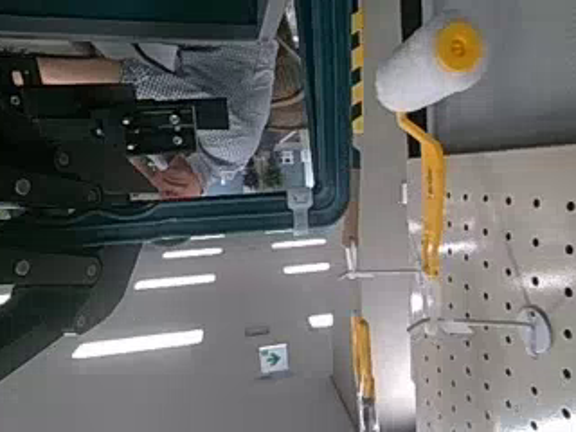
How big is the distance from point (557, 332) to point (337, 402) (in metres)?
2.972

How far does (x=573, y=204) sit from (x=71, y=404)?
11.639 ft

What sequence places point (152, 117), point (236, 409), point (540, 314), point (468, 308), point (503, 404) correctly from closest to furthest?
point (152, 117), point (540, 314), point (503, 404), point (468, 308), point (236, 409)

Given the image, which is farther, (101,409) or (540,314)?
(101,409)

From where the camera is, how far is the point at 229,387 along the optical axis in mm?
3032

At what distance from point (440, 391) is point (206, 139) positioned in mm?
892

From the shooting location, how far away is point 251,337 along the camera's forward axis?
328.0 cm

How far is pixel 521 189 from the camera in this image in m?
0.282

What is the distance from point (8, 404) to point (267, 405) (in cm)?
187.1

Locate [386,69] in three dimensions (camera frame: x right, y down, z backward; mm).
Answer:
(64, -96, -252)

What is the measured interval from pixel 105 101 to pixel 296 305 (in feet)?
10.896

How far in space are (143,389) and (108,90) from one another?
3287mm

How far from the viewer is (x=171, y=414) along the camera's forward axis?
2.927 meters

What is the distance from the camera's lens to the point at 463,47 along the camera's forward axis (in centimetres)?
20.4

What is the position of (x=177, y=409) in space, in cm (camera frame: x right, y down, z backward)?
(-82.1, 144.9, -294.9)

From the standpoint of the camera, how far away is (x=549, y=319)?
262 mm

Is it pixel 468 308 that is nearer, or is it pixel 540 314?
pixel 540 314

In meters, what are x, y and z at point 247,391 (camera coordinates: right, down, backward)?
(-0.306, 1.353, -3.008)

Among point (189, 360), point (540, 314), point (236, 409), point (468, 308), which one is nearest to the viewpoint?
point (540, 314)

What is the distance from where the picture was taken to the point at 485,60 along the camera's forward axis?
0.207 m

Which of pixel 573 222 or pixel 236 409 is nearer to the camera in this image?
pixel 573 222

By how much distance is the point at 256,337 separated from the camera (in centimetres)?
327.2

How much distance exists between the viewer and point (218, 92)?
47.09 inches
